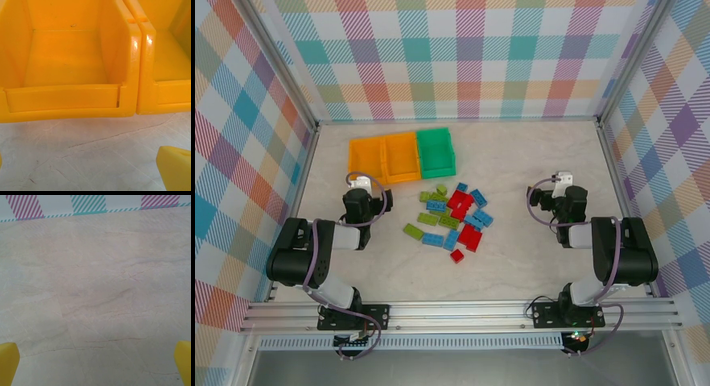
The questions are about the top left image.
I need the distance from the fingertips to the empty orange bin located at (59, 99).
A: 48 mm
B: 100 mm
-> A
